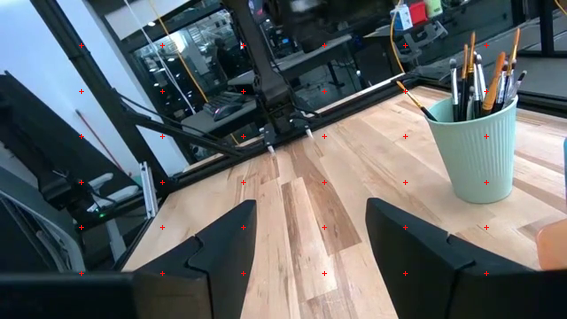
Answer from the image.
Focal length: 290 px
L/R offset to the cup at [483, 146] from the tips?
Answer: 6.9 in right
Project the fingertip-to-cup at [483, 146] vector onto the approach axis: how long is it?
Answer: 6.6 in
